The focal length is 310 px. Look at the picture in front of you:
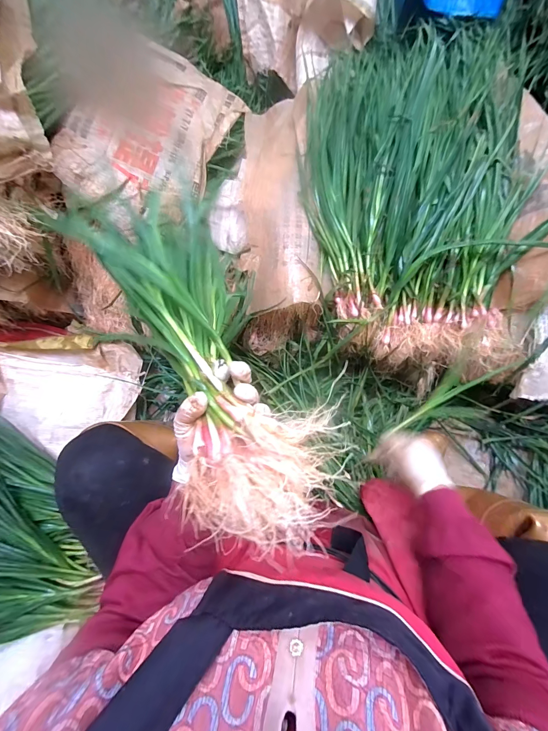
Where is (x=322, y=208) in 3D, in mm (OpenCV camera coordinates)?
(96, -310, 613)

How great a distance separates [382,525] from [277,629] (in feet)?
1.011

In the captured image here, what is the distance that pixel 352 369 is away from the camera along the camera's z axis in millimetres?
752

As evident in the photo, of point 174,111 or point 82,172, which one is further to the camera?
point 174,111

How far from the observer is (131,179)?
60.0cm

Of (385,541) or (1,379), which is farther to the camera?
(1,379)

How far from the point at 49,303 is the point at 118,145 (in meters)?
0.385

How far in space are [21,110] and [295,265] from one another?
47.8 cm

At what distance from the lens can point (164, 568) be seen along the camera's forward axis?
325 millimetres

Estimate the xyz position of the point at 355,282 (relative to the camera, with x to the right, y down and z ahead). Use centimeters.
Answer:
(15.8, -16.0, 60.1)

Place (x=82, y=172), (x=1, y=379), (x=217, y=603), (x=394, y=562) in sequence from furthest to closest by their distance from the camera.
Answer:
(x=1, y=379) > (x=82, y=172) > (x=394, y=562) > (x=217, y=603)

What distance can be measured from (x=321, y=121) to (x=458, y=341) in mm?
531

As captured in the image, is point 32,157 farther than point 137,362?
No

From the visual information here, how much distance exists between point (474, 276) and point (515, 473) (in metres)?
0.515

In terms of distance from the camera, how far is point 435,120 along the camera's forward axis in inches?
22.67

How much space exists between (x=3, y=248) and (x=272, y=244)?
487 millimetres

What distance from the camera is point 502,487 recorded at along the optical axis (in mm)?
759

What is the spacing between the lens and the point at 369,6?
63.8cm

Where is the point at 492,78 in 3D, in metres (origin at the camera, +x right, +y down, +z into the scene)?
(0.402, -0.528, 0.571)

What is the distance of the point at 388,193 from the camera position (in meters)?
0.586

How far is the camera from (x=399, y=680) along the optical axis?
19.5 centimetres

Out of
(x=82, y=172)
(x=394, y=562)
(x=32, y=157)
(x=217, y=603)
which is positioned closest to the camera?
(x=217, y=603)

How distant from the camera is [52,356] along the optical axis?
788mm
